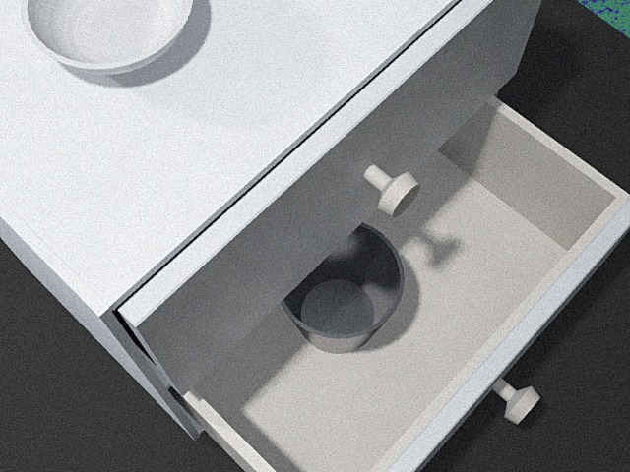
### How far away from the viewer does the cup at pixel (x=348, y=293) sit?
The camera is separated from the cup at pixel (x=348, y=293) by 64.1 centimetres.

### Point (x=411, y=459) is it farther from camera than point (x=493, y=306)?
No.

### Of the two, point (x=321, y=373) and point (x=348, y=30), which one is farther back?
Comparing how far point (x=321, y=373) and point (x=348, y=30) are from the camera, the farther is point (x=321, y=373).

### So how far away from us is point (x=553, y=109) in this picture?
The scene depth at point (x=553, y=109) is 72.5 centimetres.

